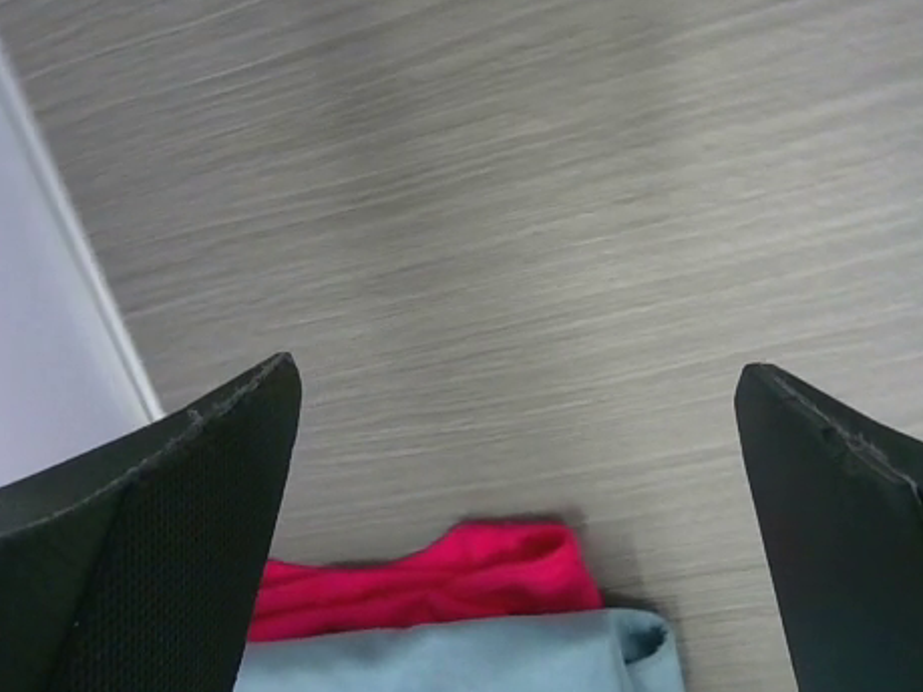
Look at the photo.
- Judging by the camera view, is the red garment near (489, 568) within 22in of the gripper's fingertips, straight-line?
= yes
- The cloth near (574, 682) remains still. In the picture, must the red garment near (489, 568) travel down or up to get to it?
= down
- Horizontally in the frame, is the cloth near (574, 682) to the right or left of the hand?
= right
